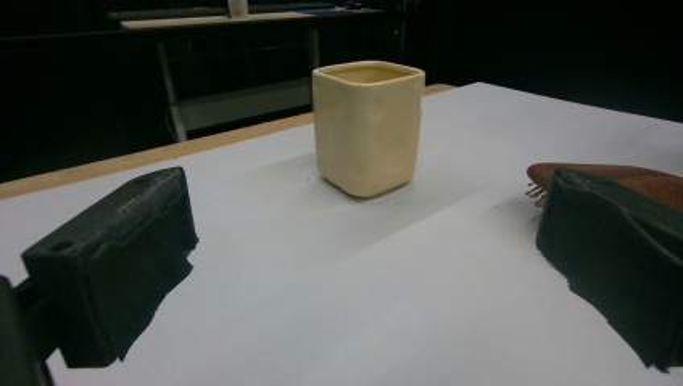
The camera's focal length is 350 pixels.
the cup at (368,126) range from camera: 0.290m
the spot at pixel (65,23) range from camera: 1.158m
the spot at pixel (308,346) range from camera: 0.199m
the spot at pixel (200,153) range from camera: 0.436m
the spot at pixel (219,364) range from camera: 0.190m
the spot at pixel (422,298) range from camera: 0.230m
